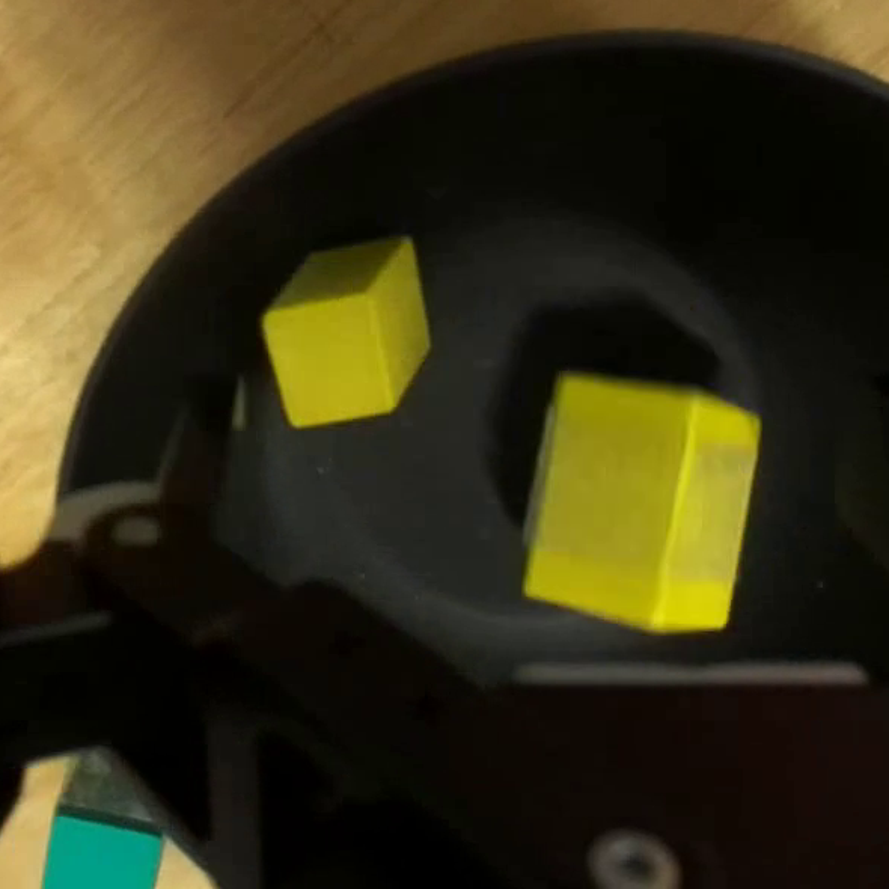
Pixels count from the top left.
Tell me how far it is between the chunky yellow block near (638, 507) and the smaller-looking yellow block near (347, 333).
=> 60 millimeters
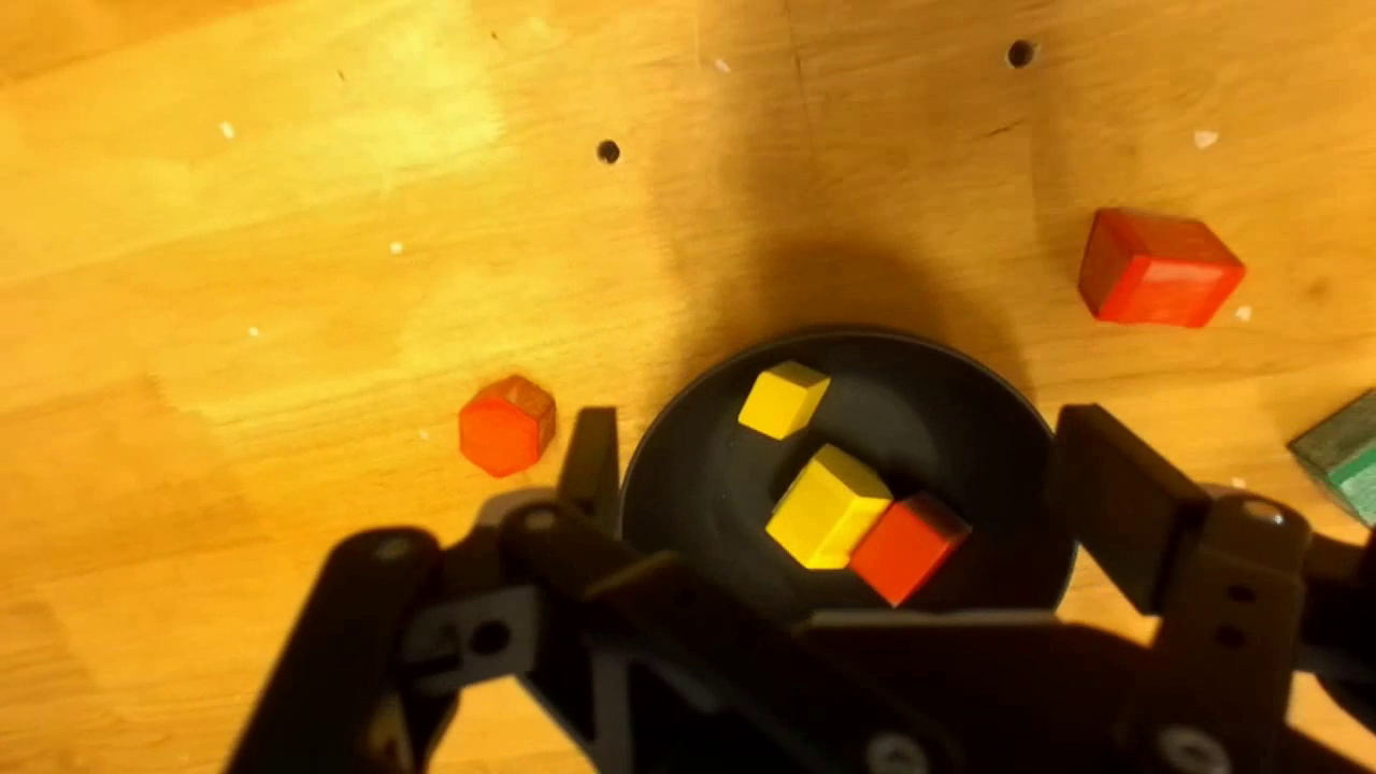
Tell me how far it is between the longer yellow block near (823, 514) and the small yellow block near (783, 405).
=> 47 millimeters
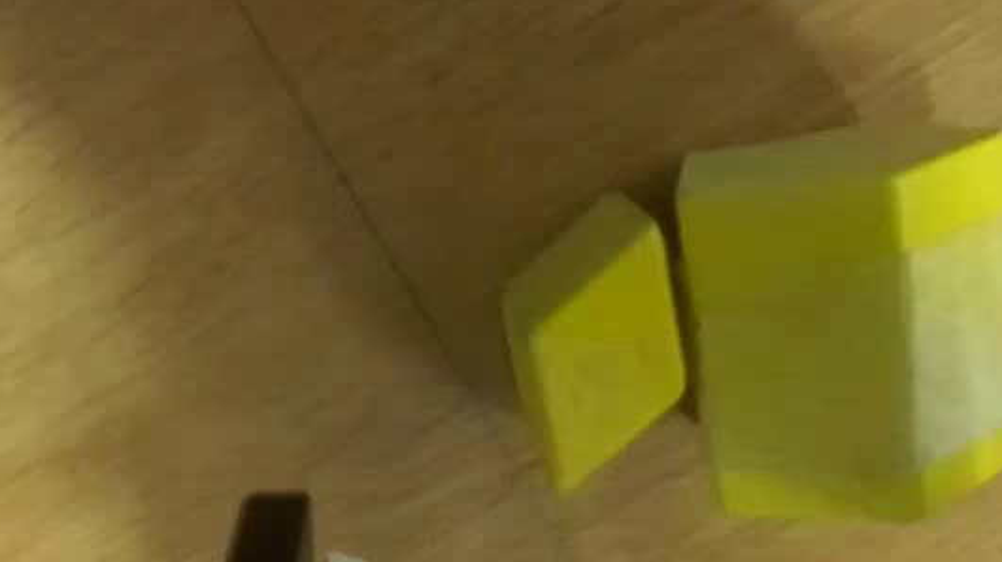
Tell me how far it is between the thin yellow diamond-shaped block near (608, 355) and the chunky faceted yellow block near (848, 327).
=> 28 millimeters
